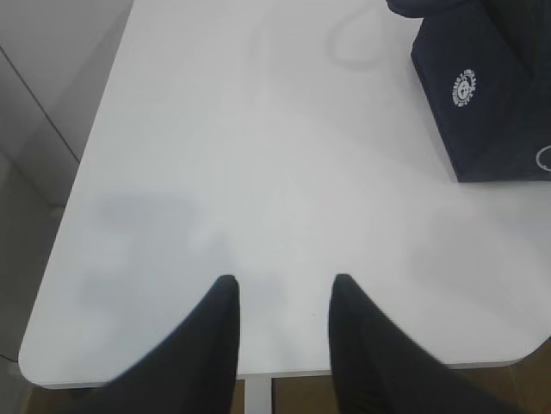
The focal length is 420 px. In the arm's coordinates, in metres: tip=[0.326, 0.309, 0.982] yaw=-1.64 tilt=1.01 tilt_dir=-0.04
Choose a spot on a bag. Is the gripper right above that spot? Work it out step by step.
Bag: at (480, 55)
Where the gripper would land: below the image
Offset right in the image ≈ 0.171 m
Offset up in the image ≈ 0.282 m
Image right, in the arm's axes = (cos(yaw), sin(yaw)) = (cos(-1.64), sin(-1.64)) = (-0.069, -0.998)
Image up, in the arm's axes = (-sin(yaw), cos(yaw)) = (0.998, -0.069)
Move = offset right × image right + offset up × image up = 0.171 × (-0.069, -0.998) + 0.282 × (0.998, -0.069) = (0.270, -0.190) m
New position = tip + move = (0.326, 0.309) + (0.270, -0.190) = (0.596, 0.119) m
Length of the move = √(0.270² + (-0.190)²) = 0.330 m
Lined up (within 0.02 m)? 0.330 ≥ 0.02, so no
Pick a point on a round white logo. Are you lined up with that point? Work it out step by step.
Round white logo: at (466, 84)
Where the gripper would land: below the image
Offset right in the image ≈ 0.169 m
Offset up in the image ≈ 0.284 m
Image right, in the arm's axes = (cos(yaw), sin(yaw)) = (cos(-1.64), sin(-1.64)) = (-0.069, -0.998)
Image up, in the arm's axes = (-sin(yaw), cos(yaw)) = (0.998, -0.069)
Move = offset right × image right + offset up × image up = 0.169 × (-0.069, -0.998) + 0.284 × (0.998, -0.069) = (0.272, -0.188) m
New position = tip + move = (0.326, 0.309) + (0.272, -0.188) = (0.598, 0.121) m
Length of the move = √(0.272² + (-0.188)²) = 0.331 m
Lined up (within 0.02 m)? 0.331 ≥ 0.02, so no
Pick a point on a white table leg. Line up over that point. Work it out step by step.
White table leg: at (256, 385)
Where the gripper would land: below the image
Offset right in the image ≈ -0.028 m
Offset up in the image ≈ 0.038 m
Image right, in the arm's axes = (cos(yaw), sin(yaw)) = (cos(-1.64), sin(-1.64)) = (-0.069, -0.998)
Image up, in the arm's axes = (-sin(yaw), cos(yaw)) = (0.998, -0.069)
Move = offset right × image right + offset up × image up = -0.028 × (-0.069, -0.998) + 0.038 × (0.998, -0.069) = (0.040, 0.025) m
New position = tip + move = (0.326, 0.309) + (0.040, 0.025) = (0.366, 0.334) m
Length of the move = √(0.040² + 0.025²) = 0.047 m
Lined up already (within 0.02 m)? 0.047 ≥ 0.02, so no
